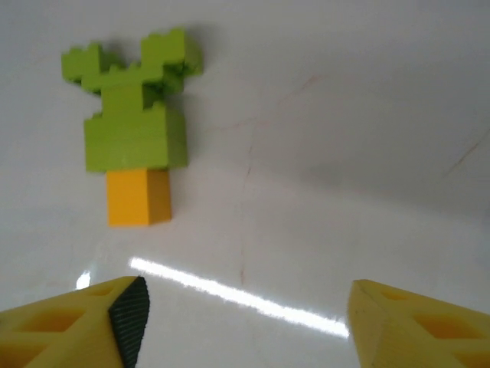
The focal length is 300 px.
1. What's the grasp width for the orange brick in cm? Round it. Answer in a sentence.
It's about 4 cm across.
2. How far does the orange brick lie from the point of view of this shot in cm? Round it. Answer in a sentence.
It's 20 cm away.
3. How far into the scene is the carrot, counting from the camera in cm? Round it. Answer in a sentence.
The carrot sits about 19 cm away.
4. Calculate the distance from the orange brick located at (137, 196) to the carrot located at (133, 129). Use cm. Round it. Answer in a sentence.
The distance is about 4 cm.
